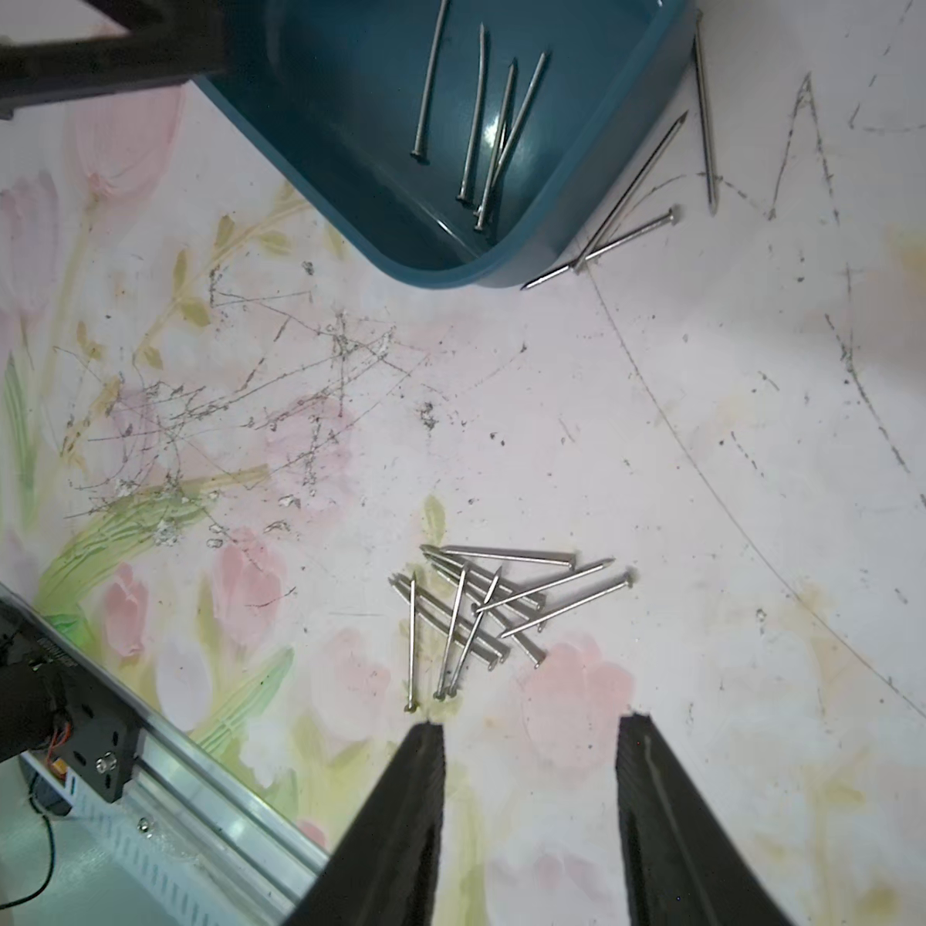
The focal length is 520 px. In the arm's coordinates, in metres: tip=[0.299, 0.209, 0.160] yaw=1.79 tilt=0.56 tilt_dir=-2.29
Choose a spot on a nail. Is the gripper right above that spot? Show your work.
Nail: at (627, 580)
Where the gripper would land: (642, 564)
Error right in the image ≈ -0.007 m
Error up in the image ≈ -0.008 m
Image right, in the arm's axes = (cos(yaw), sin(yaw)) = (cos(1.79), sin(1.79)) = (-0.217, 0.976)
Image up, in the arm's axes = (-sin(yaw), cos(yaw)) = (-0.976, -0.217)
Move = error right × image right + error up × image up = -0.007 × (-0.217, 0.976) + (-0.008) × (-0.976, -0.217) = (0.009, -0.005) m
Target = tip + move = (0.299, 0.209) + (0.009, -0.005) = (0.308, 0.204) m
Distance to move = √(0.009² + (-0.005)²) = 0.010 m
Lined up (within 0.02 m)? 0.010 < 0.02, so yes
